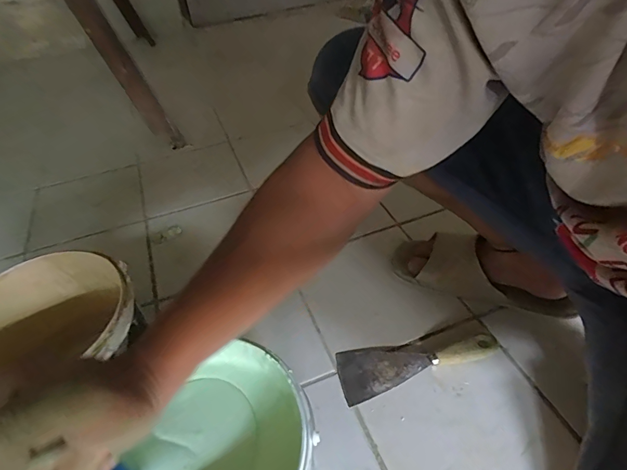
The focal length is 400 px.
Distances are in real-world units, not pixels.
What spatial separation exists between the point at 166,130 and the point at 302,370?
2.266 ft

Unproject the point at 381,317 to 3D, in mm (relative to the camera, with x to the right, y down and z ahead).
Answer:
(100, 122, 583)

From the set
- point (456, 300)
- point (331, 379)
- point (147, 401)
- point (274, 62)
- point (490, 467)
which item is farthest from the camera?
point (274, 62)

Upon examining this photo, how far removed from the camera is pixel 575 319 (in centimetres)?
54.1

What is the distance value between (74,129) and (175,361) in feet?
4.35

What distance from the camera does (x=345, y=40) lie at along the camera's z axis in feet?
1.48

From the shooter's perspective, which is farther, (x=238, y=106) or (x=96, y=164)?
(x=238, y=106)

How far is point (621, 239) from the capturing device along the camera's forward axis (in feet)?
0.71

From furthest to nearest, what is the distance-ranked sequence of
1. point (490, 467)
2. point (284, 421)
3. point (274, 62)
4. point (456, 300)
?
point (274, 62), point (456, 300), point (490, 467), point (284, 421)

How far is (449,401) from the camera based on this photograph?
48.6cm

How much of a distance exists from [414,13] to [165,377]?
25.5 cm

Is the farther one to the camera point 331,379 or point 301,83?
point 301,83

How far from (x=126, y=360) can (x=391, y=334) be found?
40.5 centimetres

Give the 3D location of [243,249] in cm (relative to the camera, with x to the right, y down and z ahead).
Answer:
(-5.0, 1.0, 27.7)

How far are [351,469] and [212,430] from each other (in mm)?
185

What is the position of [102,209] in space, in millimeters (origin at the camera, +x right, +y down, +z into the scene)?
(-437, -52, 811)

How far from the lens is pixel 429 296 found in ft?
1.97

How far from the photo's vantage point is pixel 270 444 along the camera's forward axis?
1.102 ft

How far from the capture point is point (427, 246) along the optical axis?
2.058 feet

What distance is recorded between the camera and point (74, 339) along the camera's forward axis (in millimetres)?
522

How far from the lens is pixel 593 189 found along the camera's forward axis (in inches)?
9.27

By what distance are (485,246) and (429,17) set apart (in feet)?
1.39
